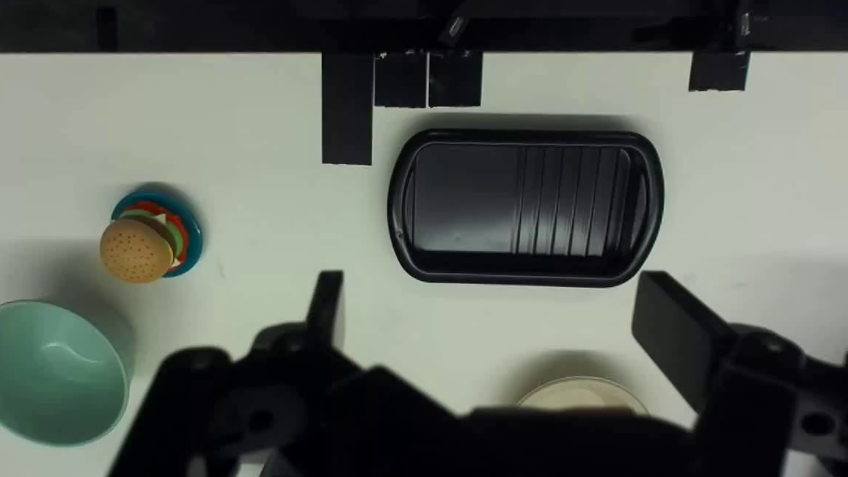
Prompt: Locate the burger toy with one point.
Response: column 138, row 250

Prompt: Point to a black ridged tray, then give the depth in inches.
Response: column 529, row 208, 21.2 in

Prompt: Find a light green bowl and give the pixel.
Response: column 49, row 376

